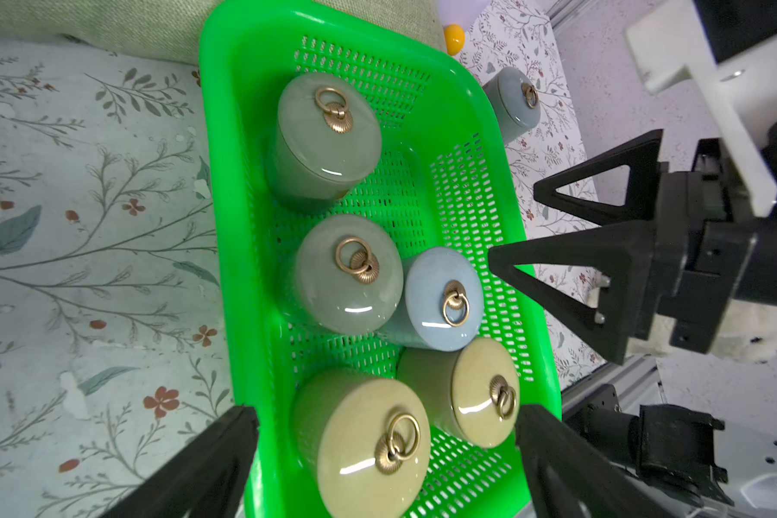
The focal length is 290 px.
relative position of the pale green tea canister at pixel (x=326, y=146) wrt fingertips in gripper coords
a. 1.8 inches to the right, 2.4 inches down, 5.5 inches forward b. 1.8 inches to the right, 2.4 inches up, 5.5 inches forward c. 1.8 inches to the left, 2.4 inches down, 5.5 inches forward d. 1.8 inches to the left, 2.4 inches up, 5.5 inches forward
Answer: d.
Would lining up on the bright green basket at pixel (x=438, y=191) mean heading right?
a. No b. Yes
Answer: b.
What depth would a depth sensor at the camera report for the bright green basket?
a. 13.8 inches b. 7.1 inches c. 52.2 inches d. 26.8 inches
Answer: a.
